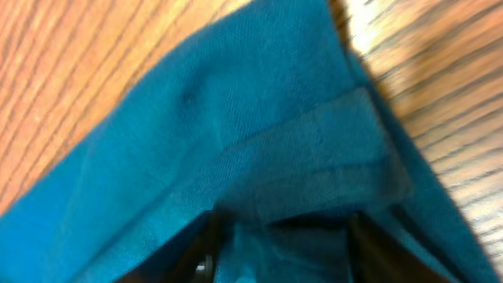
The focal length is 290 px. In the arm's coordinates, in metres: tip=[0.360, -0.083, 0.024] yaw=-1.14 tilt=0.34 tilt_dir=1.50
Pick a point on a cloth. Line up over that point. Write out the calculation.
Cloth: pixel (253, 131)
Where the gripper would land: (281, 226)
Gap right in the picture ≈ -0.013 m
Gap up in the picture ≈ 0.028 m
Picture right, in the arm's axes = (cos(yaw), sin(yaw)) = (cos(-1.14), sin(-1.14)) = (0.418, -0.909)
Picture up, in the arm's axes = (-sin(yaw), cos(yaw)) = (0.909, 0.418)
Move = gap right × picture right + gap up × picture up = -0.013 × (0.418, -0.909) + 0.028 × (0.909, 0.418) = (0.020, 0.024) m
Goal = tip + move = (0.360, -0.083) + (0.020, 0.024) = (0.380, -0.059) m
Length of the move = √(0.020² + 0.024²) = 0.031 m
Lined up before the move (within 0.02 m)? 0.031 ≥ 0.02, so no
